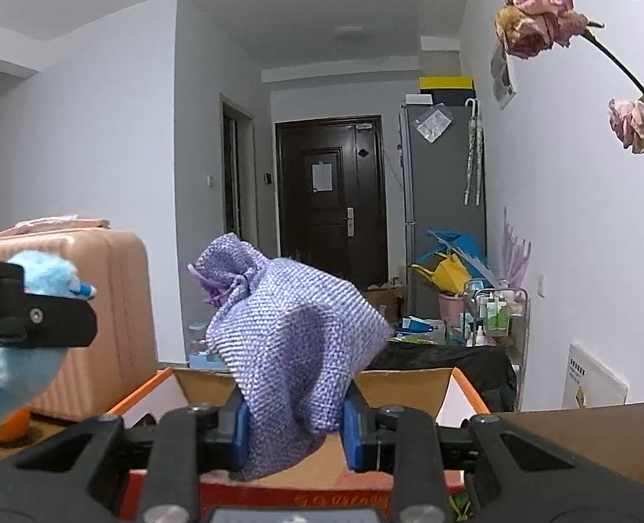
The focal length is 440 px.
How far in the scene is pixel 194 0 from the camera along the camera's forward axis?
270.6cm

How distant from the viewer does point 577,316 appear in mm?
1212

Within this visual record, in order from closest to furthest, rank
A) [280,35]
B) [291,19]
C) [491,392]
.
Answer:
[491,392]
[291,19]
[280,35]

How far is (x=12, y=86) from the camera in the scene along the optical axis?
281.7 centimetres

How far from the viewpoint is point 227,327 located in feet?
0.440

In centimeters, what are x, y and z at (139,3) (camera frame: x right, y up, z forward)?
(-129.0, 190.6, 257.0)

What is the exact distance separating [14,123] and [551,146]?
3733mm

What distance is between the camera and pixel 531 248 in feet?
5.747

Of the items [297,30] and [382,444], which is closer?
[382,444]

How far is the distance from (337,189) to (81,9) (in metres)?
3.152

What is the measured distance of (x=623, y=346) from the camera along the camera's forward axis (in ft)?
2.908

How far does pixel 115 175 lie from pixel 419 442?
3.037 meters

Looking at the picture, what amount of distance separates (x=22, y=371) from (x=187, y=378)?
0.371 meters

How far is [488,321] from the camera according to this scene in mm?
1720

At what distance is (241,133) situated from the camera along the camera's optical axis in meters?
3.976

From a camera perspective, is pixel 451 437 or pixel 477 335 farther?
pixel 477 335

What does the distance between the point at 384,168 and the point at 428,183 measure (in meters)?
1.845

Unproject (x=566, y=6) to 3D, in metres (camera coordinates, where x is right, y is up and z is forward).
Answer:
(0.170, 0.177, 0.227)

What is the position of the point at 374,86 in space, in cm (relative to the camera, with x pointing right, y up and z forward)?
(58.1, 190.9, 446.7)

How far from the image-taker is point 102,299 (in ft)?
1.441

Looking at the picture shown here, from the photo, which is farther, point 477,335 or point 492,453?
point 477,335

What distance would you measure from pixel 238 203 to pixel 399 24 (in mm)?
2172

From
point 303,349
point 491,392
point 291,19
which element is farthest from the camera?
point 291,19
